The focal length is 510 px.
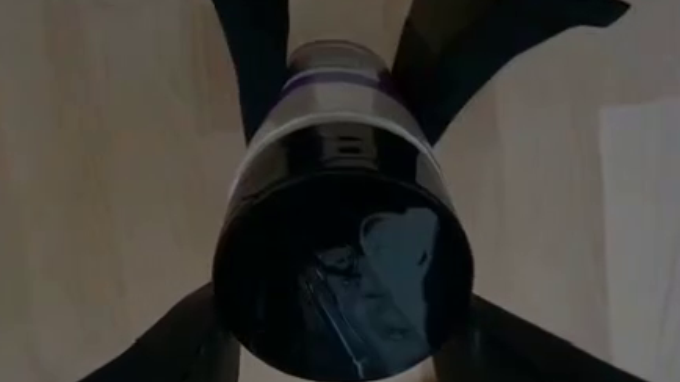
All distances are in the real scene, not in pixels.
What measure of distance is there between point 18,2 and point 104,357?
0.16 meters

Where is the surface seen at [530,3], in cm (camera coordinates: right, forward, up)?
(3.8, 10.7, 3.7)

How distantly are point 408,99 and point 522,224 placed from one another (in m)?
0.12

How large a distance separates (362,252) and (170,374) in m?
0.03

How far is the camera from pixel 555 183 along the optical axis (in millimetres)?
229

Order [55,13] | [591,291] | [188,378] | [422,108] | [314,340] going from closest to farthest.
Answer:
[188,378]
[314,340]
[422,108]
[55,13]
[591,291]

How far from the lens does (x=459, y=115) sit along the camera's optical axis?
224 millimetres

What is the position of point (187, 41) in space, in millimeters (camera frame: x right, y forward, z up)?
(-65, 213, 63)

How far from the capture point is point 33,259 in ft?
0.70

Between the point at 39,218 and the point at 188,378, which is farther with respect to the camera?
the point at 39,218

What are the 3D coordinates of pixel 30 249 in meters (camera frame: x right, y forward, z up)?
(-0.138, 0.213, -0.026)

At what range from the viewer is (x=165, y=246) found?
218 millimetres

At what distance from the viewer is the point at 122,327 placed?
0.22m

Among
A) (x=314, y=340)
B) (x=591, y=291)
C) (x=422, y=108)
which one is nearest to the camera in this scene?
(x=314, y=340)

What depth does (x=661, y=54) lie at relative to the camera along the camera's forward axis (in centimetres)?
22.8

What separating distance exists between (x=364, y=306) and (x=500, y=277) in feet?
0.53

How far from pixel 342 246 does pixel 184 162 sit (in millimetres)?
153

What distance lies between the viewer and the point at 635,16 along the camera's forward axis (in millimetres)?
226

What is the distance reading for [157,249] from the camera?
21.8 centimetres

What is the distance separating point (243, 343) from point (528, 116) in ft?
0.59

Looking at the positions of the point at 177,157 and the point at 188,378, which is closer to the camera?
the point at 188,378

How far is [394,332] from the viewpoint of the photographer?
8.5 cm

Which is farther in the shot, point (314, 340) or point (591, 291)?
point (591, 291)
